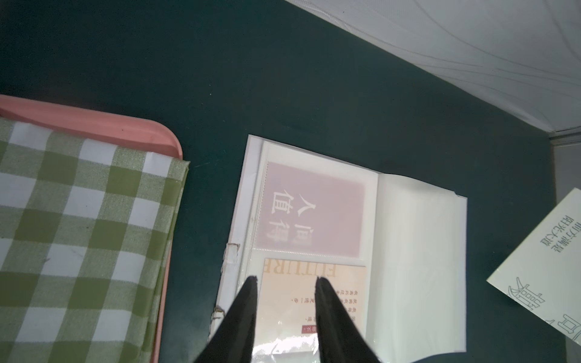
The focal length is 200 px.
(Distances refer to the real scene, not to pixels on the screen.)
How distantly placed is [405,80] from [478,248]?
0.312 metres

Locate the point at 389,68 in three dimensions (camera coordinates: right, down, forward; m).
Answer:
(0.168, -0.168, 0.335)

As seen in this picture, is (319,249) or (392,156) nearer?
(319,249)

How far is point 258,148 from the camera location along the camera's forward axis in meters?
0.242

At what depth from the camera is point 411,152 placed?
1.089ft

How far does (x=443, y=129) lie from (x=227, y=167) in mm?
383

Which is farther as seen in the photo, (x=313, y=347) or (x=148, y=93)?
(x=313, y=347)

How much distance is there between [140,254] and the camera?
183 millimetres

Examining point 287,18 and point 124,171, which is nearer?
point 124,171

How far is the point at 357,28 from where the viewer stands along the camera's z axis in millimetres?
311

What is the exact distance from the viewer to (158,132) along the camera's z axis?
0.206m

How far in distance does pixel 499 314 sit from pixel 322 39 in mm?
549

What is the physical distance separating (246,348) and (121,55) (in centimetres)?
26.6

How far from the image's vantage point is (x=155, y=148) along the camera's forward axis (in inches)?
8.13

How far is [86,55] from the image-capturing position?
0.639 ft

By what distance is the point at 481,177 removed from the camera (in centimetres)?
39.4

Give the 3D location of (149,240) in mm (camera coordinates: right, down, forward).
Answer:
(-128, 55, 187)
